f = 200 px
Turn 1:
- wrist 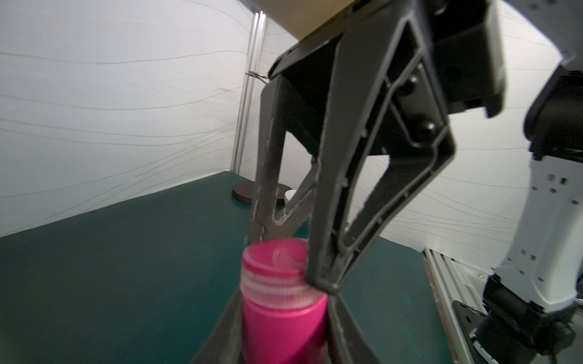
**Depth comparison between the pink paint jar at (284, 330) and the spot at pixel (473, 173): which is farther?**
The spot at pixel (473, 173)

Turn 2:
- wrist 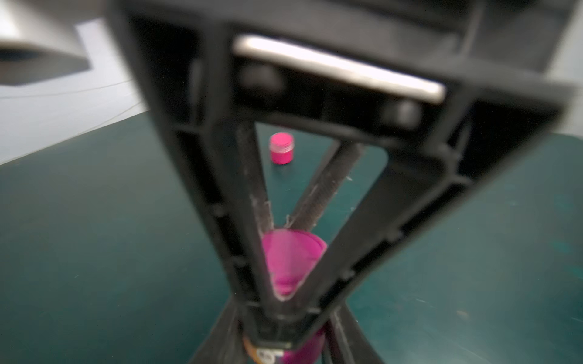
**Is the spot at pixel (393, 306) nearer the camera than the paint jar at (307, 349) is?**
No

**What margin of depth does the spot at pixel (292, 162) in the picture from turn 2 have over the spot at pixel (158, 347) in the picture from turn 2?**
15.3 centimeters

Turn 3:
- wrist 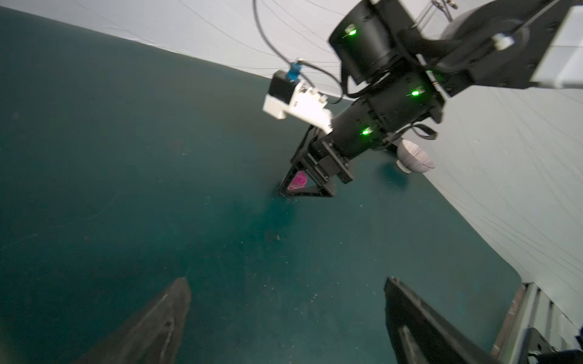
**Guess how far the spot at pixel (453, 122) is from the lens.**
63.3 centimeters

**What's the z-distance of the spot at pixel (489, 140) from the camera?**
57.7 centimeters

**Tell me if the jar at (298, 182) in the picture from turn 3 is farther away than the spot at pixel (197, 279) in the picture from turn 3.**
Yes

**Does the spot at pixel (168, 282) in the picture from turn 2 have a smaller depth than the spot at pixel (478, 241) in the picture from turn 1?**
Yes

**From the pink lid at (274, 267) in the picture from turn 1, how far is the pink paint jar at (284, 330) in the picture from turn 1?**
1.9 centimeters

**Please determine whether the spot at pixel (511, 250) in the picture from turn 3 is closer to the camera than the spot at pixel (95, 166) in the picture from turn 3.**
No

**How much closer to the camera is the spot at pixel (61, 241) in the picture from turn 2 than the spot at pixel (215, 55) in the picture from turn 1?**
38.7 centimeters

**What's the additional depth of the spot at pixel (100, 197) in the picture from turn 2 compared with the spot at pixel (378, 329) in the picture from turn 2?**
9.0 centimeters

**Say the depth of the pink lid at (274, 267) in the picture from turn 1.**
7.2 centimeters

